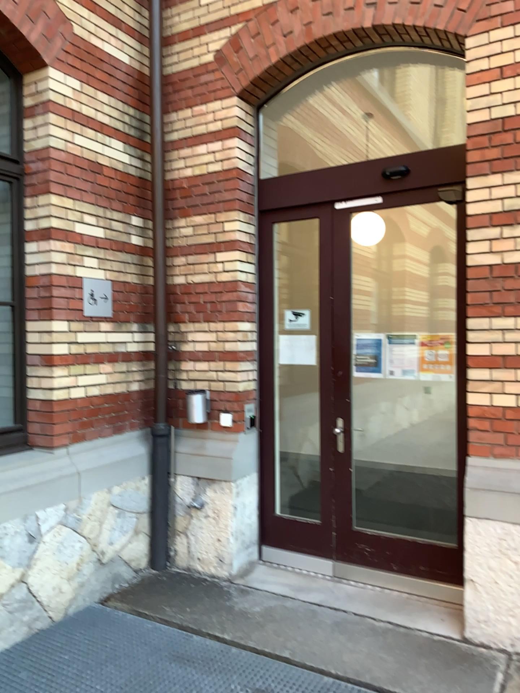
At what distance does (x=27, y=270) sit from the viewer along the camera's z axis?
3.54m

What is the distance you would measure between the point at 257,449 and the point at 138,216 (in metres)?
1.93

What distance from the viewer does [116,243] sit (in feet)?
13.3

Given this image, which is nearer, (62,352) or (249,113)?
(62,352)

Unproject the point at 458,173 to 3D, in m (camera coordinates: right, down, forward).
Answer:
(1.20, -1.00, 3.46)

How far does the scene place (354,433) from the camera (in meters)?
3.90

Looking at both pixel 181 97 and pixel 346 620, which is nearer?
pixel 346 620

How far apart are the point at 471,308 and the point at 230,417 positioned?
1744mm

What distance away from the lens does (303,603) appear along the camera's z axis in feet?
11.3

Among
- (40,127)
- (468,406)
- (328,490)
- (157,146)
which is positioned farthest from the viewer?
(157,146)

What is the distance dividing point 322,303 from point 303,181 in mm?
872

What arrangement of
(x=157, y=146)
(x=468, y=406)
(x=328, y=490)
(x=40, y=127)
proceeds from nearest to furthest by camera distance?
1. (x=468, y=406)
2. (x=40, y=127)
3. (x=328, y=490)
4. (x=157, y=146)

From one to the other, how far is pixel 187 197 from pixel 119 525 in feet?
7.72

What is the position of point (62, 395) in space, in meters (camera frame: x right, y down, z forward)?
(-1.24, 0.35, 3.61)

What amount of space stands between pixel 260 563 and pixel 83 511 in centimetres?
129

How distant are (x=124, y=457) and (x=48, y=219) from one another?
1671 mm

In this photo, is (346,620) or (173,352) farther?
(173,352)

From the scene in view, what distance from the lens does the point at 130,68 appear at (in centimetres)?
412

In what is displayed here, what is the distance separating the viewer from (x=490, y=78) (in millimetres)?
3105

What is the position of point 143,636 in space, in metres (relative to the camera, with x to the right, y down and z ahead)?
(-0.64, 1.64, 3.16)

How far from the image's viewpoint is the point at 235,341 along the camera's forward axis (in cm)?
400

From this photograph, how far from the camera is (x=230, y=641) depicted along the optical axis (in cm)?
309

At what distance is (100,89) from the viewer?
387 cm
